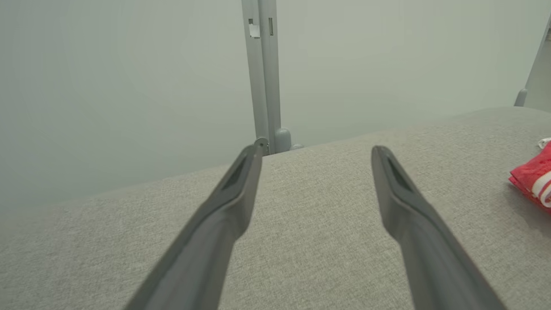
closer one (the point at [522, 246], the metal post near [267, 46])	point at [522, 246]
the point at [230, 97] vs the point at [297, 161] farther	point at [230, 97]
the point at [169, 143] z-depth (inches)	24.2
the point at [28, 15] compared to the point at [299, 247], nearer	point at [299, 247]
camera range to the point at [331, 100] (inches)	27.4
